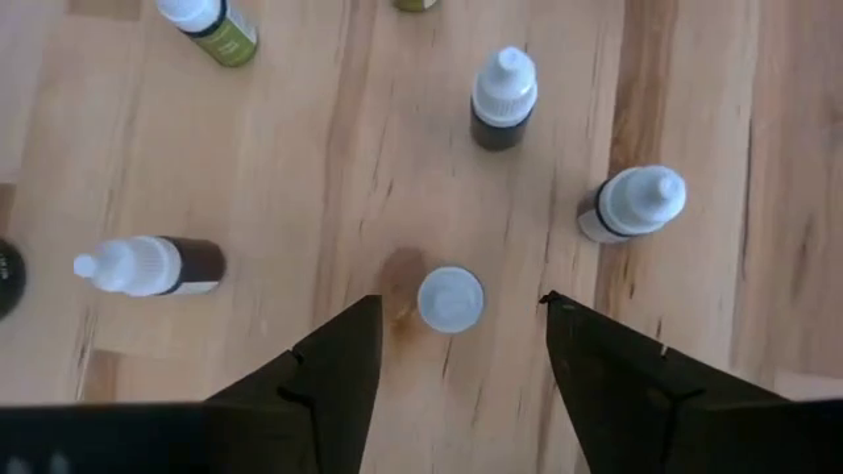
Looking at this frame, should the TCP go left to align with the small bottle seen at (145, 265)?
yes

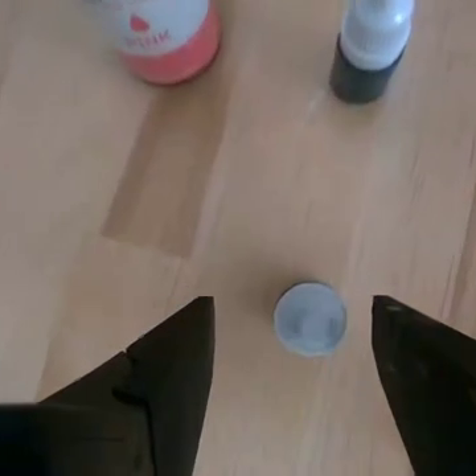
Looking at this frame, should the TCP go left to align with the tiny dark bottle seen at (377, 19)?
no

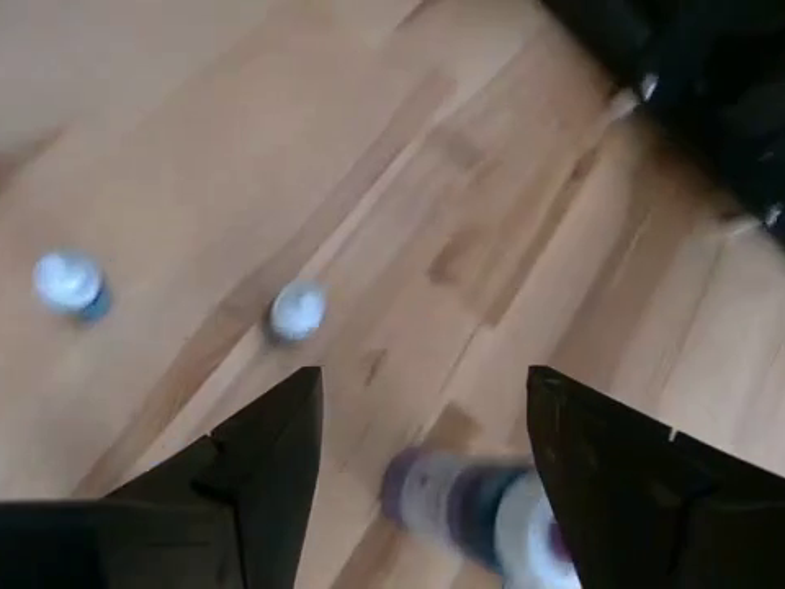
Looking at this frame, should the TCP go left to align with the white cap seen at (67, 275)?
yes

